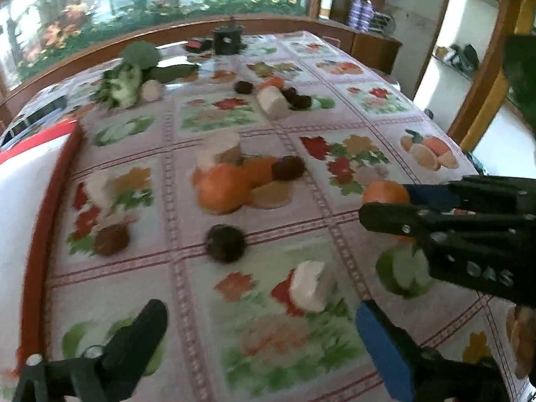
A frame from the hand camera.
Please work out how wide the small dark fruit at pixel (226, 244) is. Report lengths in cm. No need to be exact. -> 3 cm.
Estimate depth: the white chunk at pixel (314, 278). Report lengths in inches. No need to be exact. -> 5 in.
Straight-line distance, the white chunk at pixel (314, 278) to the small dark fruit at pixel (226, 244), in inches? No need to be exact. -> 2 in.
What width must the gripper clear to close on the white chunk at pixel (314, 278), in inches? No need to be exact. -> 1 in.
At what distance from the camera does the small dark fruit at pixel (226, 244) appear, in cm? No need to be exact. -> 15 cm.
